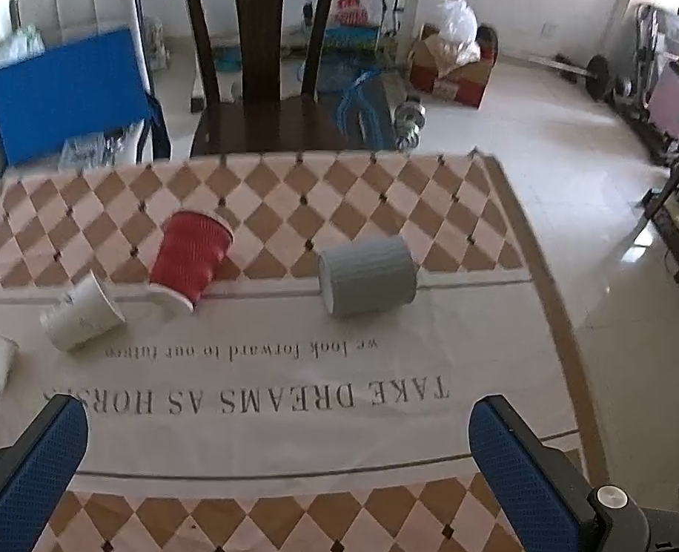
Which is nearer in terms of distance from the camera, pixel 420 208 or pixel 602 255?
pixel 420 208

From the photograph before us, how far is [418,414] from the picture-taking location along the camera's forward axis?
1.682 ft

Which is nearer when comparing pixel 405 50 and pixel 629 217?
pixel 629 217

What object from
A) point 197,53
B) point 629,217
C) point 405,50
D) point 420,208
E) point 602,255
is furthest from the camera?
point 405,50

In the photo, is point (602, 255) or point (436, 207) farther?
point (602, 255)

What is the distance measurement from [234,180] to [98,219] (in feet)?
0.717

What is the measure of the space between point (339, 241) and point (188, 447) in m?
0.339

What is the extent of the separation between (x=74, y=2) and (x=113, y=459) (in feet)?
4.202

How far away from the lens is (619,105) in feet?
7.858

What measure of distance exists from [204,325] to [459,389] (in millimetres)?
324

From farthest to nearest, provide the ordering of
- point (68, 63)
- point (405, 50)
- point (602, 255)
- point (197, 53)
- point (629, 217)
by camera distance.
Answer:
point (405, 50) > point (629, 217) > point (602, 255) > point (197, 53) > point (68, 63)

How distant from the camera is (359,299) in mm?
528

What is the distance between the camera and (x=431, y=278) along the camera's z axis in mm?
623

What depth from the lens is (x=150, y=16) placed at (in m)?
2.002

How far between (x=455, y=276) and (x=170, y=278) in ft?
1.242

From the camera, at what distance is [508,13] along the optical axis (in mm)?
2279

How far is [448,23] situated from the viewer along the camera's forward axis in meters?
1.853

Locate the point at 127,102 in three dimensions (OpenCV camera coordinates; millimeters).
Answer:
(-579, -486, 1109)

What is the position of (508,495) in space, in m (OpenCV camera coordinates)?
(0.041, 0.051, 0.093)

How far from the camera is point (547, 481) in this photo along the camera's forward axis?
0.264 feet

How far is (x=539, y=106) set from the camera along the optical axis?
89.54 inches

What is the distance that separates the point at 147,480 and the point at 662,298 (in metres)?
1.997

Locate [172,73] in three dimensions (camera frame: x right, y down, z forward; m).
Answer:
(-0.839, -1.055, 2.088)
